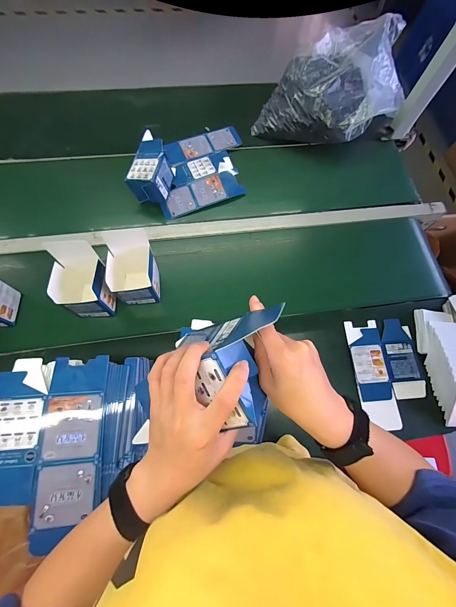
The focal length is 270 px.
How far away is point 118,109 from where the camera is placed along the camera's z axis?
0.807 metres

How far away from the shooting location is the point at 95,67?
6.499 ft

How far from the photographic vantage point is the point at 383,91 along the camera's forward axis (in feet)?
2.318

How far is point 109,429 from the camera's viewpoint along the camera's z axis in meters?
0.419

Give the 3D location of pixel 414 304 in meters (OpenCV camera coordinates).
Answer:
(0.458, 0.003, 0.660)

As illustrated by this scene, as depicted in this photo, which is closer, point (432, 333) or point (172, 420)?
point (172, 420)

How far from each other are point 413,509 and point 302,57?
965 millimetres

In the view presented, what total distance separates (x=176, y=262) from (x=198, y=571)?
1.883 ft

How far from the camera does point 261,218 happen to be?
734mm

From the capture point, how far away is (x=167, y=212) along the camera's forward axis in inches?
28.37

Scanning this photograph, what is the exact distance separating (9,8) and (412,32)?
2.566 m

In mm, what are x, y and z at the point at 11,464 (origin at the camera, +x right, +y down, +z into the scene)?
(-296, 219, 386)

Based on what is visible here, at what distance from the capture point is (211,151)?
2.531 feet

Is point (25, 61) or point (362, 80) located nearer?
point (362, 80)

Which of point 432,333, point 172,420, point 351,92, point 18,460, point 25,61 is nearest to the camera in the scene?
point 172,420

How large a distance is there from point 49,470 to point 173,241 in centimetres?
51.0

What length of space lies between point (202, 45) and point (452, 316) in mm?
2449

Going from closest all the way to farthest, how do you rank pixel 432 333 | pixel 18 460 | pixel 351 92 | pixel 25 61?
pixel 18 460 → pixel 432 333 → pixel 351 92 → pixel 25 61

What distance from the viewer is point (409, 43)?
1665 mm

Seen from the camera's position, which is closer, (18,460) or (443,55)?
(18,460)

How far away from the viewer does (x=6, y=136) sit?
757 mm

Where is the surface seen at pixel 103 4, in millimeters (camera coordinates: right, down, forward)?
(-860, -2072, 1840)

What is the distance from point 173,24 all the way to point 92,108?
1.787 metres
